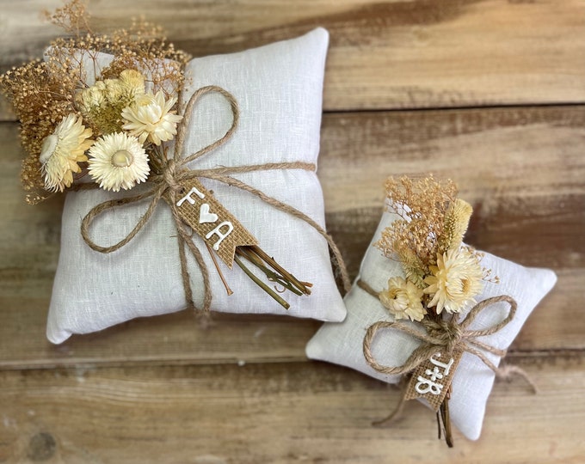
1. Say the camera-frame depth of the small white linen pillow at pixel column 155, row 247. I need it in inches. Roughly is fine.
16
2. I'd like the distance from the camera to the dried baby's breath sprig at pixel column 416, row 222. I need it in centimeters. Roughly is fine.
40
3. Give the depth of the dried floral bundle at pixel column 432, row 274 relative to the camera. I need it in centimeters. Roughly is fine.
41
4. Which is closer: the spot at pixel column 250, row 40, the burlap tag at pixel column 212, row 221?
burlap tag at pixel column 212, row 221
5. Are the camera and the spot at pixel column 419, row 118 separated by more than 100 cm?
No.
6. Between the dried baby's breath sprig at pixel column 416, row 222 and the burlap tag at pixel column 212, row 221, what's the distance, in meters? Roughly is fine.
0.10
